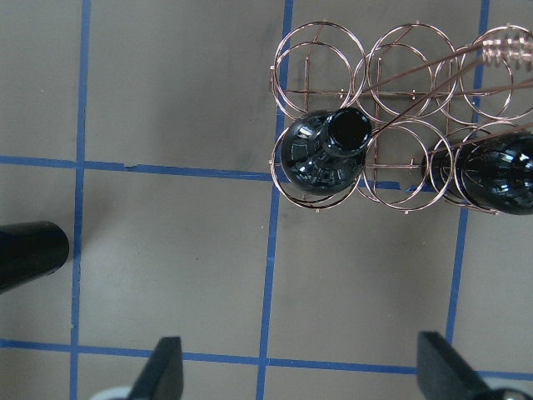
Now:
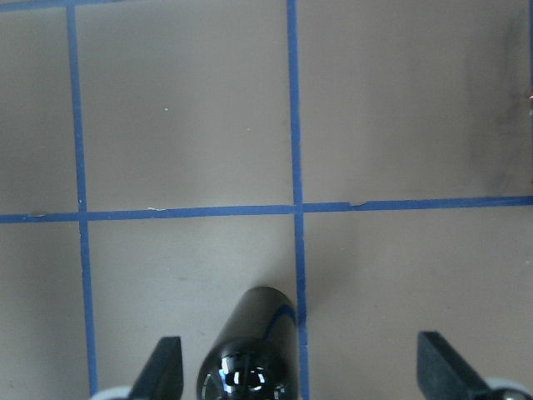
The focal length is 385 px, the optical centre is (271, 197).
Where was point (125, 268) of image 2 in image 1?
out of view
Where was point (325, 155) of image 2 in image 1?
[105, 120]
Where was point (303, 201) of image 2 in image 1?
[85, 158]
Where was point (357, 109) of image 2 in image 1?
[136, 84]
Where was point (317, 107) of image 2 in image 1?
[102, 79]
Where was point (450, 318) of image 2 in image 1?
[199, 268]
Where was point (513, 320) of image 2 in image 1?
[249, 273]
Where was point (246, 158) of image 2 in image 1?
[37, 116]
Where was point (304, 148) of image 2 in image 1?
[88, 113]
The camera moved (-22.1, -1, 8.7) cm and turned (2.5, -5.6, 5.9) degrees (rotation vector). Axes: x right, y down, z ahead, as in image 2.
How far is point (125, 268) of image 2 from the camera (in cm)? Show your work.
In image 1: out of view, so can't triangulate
Depth by eye ≈ 43.1 cm
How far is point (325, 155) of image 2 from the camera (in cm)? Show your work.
In image 1: (105, 120)
Lens distortion: small
With the camera's turn undone = (105, 120) rotated by (-2.5, 5.6, -5.9) degrees = (143, 155)
Disparity in x = 143 − 325 = -182 px
Pixels from centre = 143 − 271 = -128 px
Depth = (focal length × move right − pixels from centre × move ahead) / disparity = (385 × (-22.1) − (-128) × 8.7) / (-182) = (-8508.5 − (-1113.6)) / (-182) = -7394.9 / (-182) = 40.6 cm
